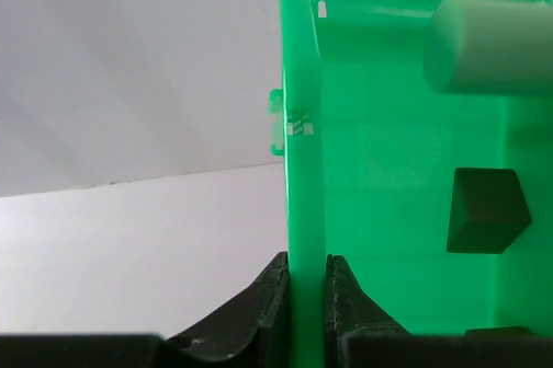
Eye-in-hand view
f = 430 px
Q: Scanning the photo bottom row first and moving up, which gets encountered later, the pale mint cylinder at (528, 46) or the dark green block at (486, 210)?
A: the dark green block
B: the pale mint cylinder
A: B
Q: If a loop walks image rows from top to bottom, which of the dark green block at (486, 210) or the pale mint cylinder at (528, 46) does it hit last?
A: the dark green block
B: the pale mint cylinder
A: A
